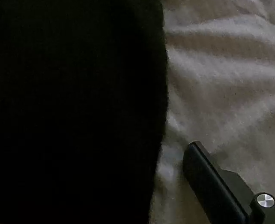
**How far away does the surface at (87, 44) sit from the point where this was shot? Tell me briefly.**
It's roughly 12.9 cm from the lens.

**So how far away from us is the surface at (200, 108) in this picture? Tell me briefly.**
12.9 cm, roughly.

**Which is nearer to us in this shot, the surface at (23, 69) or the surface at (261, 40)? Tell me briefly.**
The surface at (23, 69) is closer to the camera.

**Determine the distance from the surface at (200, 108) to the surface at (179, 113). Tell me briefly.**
It's about 1.1 cm.

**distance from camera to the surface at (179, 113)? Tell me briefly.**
The surface at (179, 113) sits about 12.8 cm away.

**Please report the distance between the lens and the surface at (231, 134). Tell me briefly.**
I'd estimate 12.4 cm.

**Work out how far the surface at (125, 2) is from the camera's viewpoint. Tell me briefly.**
About 13.6 cm.

